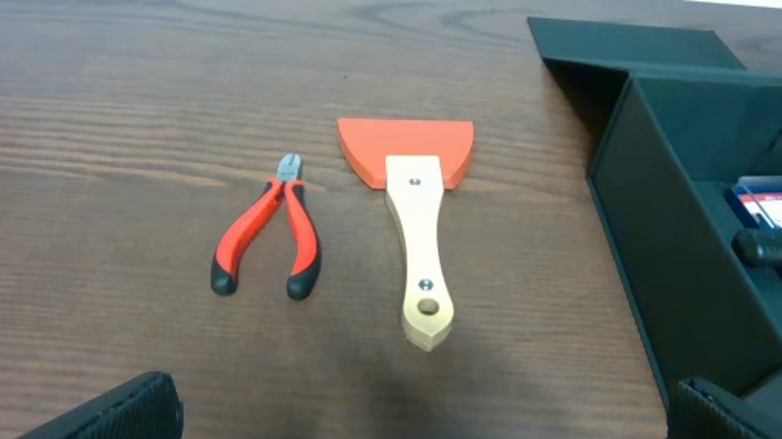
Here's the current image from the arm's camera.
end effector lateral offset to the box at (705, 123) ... Right 6.8 in.
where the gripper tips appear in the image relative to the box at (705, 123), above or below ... Below.
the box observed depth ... 12.2 in.
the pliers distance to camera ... 11.8 in.
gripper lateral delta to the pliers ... Left 3.3 in.
